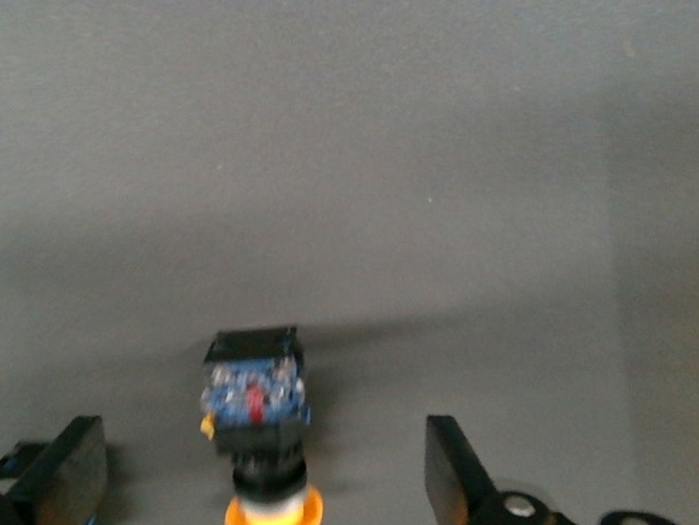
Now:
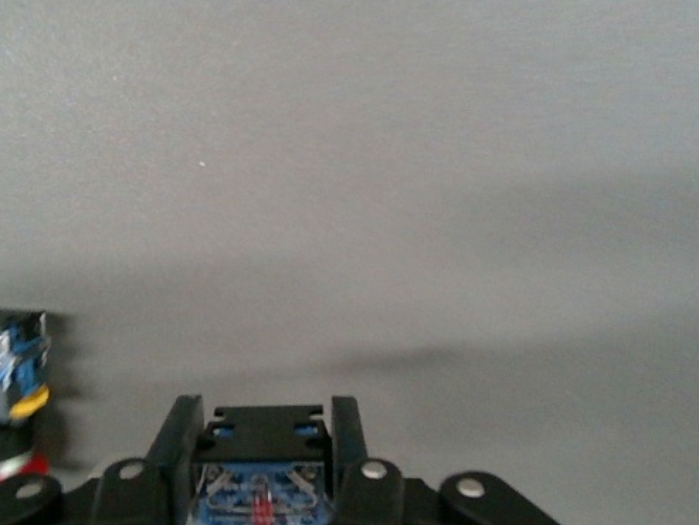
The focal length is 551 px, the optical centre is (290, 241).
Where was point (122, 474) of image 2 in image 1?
on the gripper
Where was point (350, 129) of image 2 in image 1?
[46, 222]
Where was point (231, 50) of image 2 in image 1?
out of view
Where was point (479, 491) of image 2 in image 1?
on the gripper
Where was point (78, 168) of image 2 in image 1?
out of view
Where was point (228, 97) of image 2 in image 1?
out of view
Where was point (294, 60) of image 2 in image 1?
out of view
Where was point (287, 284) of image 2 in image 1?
[13, 370]
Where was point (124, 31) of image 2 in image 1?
out of view
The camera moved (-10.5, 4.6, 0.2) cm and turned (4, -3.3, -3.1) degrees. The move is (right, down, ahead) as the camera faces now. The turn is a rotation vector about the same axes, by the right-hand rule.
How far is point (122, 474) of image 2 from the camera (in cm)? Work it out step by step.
In image 1: it moves with the camera, so can't triangulate
Depth by eye ≈ 11.6 cm
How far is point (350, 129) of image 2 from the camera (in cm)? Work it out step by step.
In image 1: (46, 222)
Lens distortion: small
Corrected for the turn = (46, 222) rotated by (-4, 3.3, 3.1) degrees = (84, 248)
Parallax in x = 84 − 350 = -266 px
Pixels from centre = 84 − 290 = -206 px
Depth = (focal length × move right − pixels from centre × move ahead) / parallax = (551 × (-10.5) − (-206) × 0.2) / (-266) = (-5785.5 − (-41.2)) / (-266) = -5744.3 / (-266) = 21.6 cm
